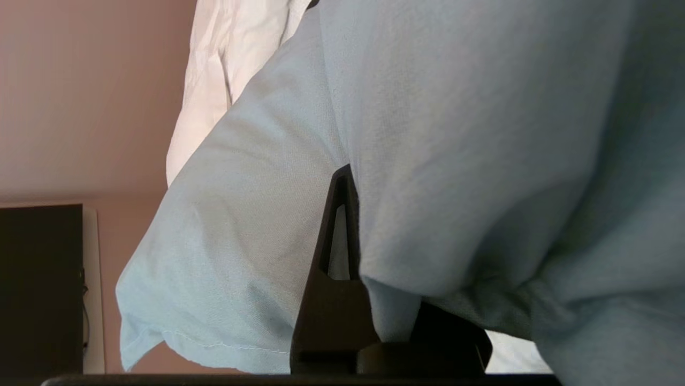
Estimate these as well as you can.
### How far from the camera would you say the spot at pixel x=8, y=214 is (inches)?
83.2 inches.

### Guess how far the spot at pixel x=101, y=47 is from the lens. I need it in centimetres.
194.7 centimetres.

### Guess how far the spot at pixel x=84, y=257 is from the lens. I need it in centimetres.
214.3 centimetres.

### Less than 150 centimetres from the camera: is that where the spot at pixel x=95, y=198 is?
No.

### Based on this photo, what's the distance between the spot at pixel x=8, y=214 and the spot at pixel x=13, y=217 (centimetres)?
4.2 centimetres.

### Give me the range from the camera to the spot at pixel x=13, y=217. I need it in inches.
83.1 inches.

